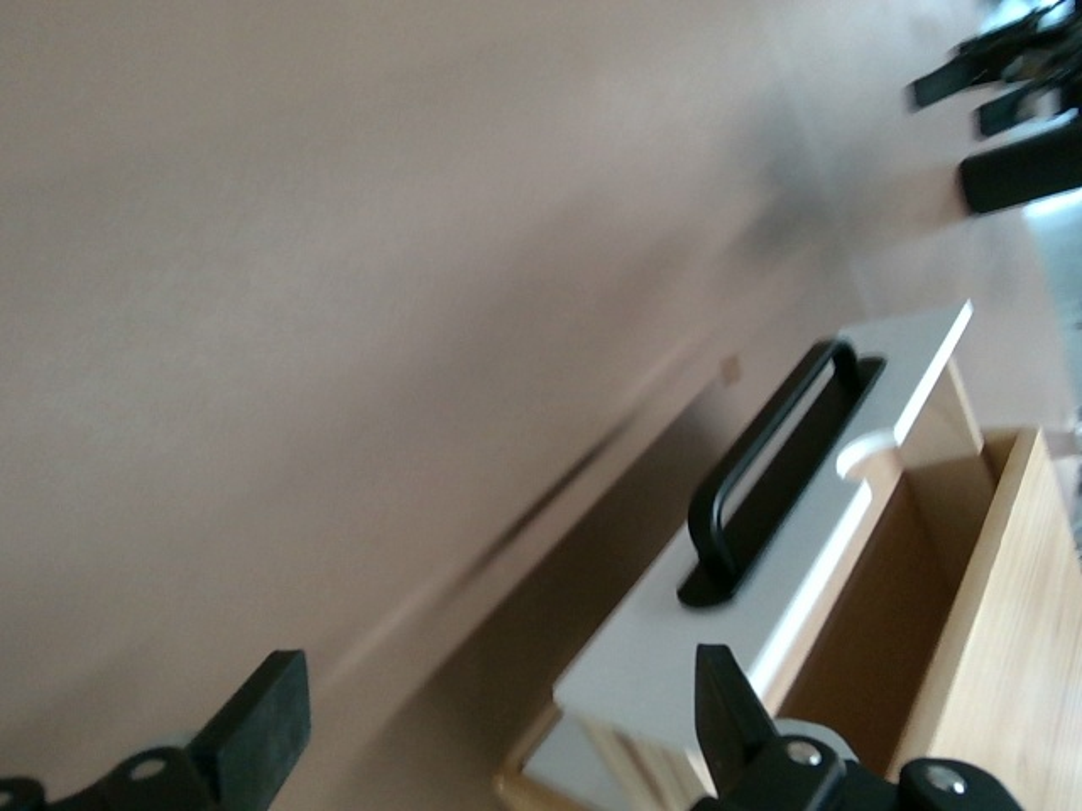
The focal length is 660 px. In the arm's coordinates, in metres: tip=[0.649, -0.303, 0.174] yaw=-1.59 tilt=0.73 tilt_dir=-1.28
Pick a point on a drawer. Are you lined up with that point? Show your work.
Drawer: pixel (974, 641)
Spot straight below the gripper: (270, 586)
Error right in the picture ≈ 0.263 m
Error up in the picture ≈ -0.033 m
Picture right, in the arm's axes = (cos(yaw), sin(yaw)) = (cos(-1.59), sin(-1.59)) = (-0.019, -1.000)
Picture up, in the arm's axes = (-sin(yaw), cos(yaw)) = (1.000, -0.019)
Move = error right × picture right + error up × picture up = 0.263 × (-0.019, -1.000) + (-0.033) × (1.000, -0.019) = (-0.038, -0.262) m
New position = tip + move = (0.649, -0.303) + (-0.038, -0.262) = (0.611, -0.565) m
Length of the move = √((-0.038)² + (-0.262)²) = 0.265 m
Lined up (within 0.02 m)? 0.265 ≥ 0.02, so no
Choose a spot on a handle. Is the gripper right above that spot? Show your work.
Handle: pixel (731, 544)
Spot straight below the gripper: (270, 586)
Error right in the picture ≈ 0.149 m
Error up in the picture ≈ 0.017 m
Picture right, in the arm's axes = (cos(yaw), sin(yaw)) = (cos(-1.59), sin(-1.59)) = (-0.019, -1.000)
Picture up, in the arm's axes = (-sin(yaw), cos(yaw)) = (1.000, -0.019)
Move = error right × picture right + error up × picture up = 0.149 × (-0.019, -1.000) + 0.017 × (1.000, -0.019) = (0.014, -0.149) m
New position = tip + move = (0.649, -0.303) + (0.014, -0.149) = (0.663, -0.452) m
Length of the move = √(0.014² + (-0.149)²) = 0.150 m
Lined up (within 0.02 m)? 0.150 ≥ 0.02, so no
